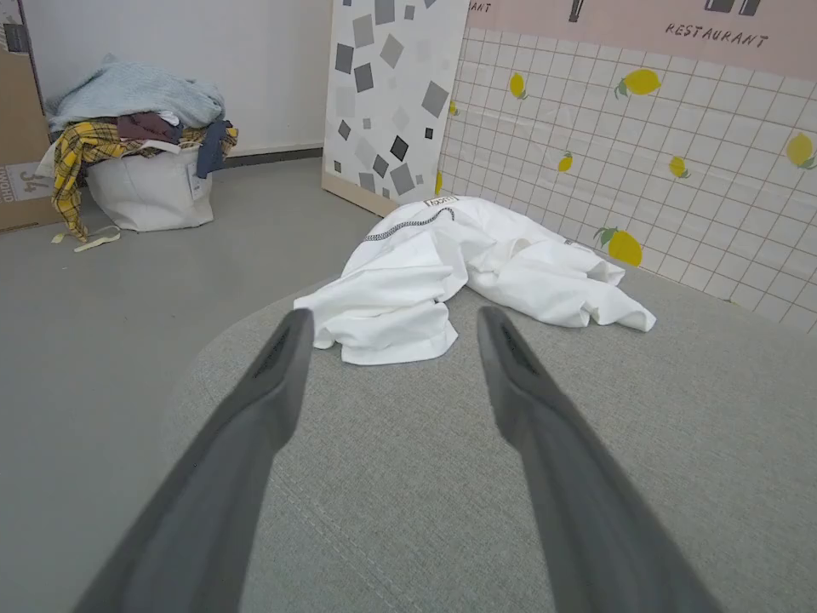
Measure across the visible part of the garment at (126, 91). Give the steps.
Physical size ≈ 40.3 cm
Edge pixels: (65, 93), (217, 89)
Apparent size = √((217 − 65)² + (93 − 89)²) = 152 px
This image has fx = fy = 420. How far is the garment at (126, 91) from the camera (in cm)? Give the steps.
Depth = focal length × physical size / apparent size = 420 × 40.3 / 152 = 111.4 cm
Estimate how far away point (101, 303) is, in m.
0.951
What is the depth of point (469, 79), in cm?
112.8
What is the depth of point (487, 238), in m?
0.412
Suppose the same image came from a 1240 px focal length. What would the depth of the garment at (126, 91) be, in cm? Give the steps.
Depth = focal length × physical size / apparent size = 1240 × 40.3 / 152 = 328.8 cm
